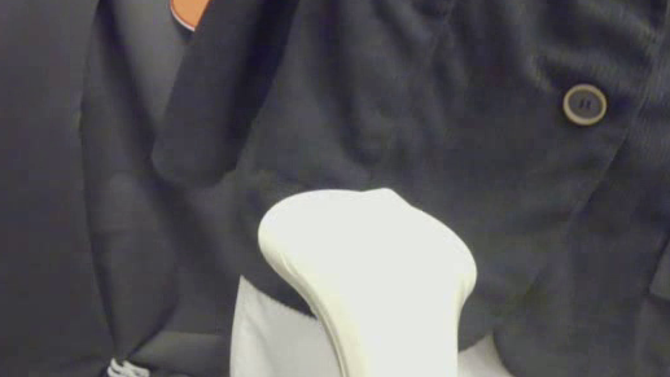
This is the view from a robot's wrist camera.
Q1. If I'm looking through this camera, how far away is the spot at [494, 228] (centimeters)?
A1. 21.5 cm

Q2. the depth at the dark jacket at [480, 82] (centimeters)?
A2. 20.4 cm

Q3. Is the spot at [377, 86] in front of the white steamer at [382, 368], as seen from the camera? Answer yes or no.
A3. No

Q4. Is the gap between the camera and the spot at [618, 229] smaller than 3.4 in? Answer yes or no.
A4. No

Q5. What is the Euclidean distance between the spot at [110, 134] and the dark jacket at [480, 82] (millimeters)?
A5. 782 mm

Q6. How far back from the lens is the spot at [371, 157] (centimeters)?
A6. 22.6 cm

